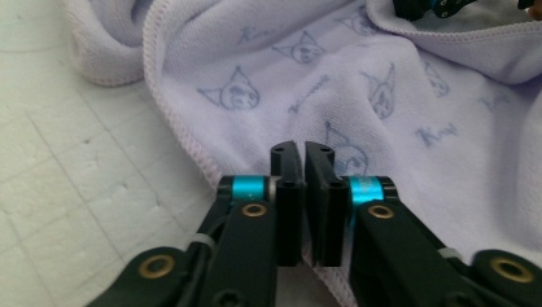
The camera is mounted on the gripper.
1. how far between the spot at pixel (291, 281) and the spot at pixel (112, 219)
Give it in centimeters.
~6.3 cm
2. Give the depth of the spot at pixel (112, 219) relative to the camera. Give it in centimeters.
~9.5 cm
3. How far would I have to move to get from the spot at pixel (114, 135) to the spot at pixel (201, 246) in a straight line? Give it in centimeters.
~7.4 cm
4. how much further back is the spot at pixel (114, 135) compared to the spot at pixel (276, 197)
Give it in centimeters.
~3.7 cm
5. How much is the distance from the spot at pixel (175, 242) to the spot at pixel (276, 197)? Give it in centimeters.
~4.3 cm
